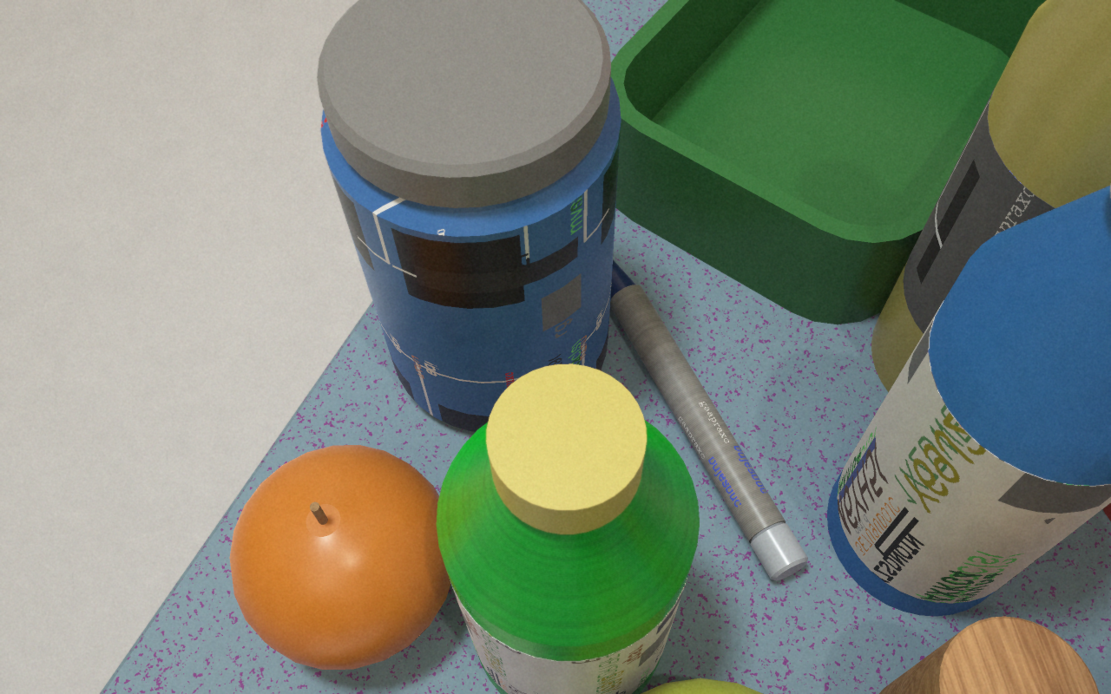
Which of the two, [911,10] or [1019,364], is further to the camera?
[911,10]

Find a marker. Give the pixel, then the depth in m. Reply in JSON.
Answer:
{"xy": [706, 430], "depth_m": 0.325}

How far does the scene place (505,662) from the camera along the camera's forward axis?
0.242 m

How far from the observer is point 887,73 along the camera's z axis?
0.414 meters

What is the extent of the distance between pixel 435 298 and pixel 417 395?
0.074 meters

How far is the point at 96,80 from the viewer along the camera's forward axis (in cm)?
132.5

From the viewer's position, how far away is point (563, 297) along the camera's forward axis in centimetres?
27.4

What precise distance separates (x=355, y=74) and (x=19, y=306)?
3.535ft

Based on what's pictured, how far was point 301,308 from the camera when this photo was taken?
114.4 centimetres

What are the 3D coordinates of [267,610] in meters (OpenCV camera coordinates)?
(-0.075, 0.069, 0.263)

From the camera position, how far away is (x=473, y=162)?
0.222 metres

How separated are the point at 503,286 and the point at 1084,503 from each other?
144mm

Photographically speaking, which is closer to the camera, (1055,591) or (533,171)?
(533,171)

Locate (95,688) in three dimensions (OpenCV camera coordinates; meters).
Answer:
(-0.430, 0.320, 0.940)

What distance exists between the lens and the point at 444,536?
0.719ft

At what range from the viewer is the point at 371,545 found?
0.263 metres

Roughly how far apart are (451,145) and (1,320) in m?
1.101
